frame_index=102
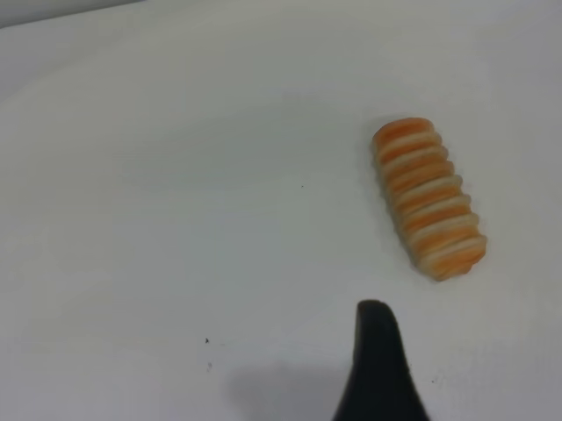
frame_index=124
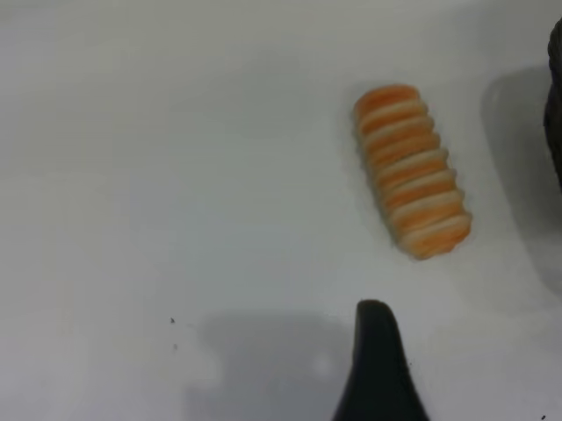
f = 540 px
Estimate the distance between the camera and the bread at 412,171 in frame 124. 43.1 cm, roughly.
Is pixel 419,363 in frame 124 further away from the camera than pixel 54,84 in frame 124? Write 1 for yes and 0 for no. 0
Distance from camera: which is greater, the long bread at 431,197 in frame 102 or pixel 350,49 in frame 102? I think pixel 350,49 in frame 102.
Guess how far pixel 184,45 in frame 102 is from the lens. 57.9 cm from the camera.
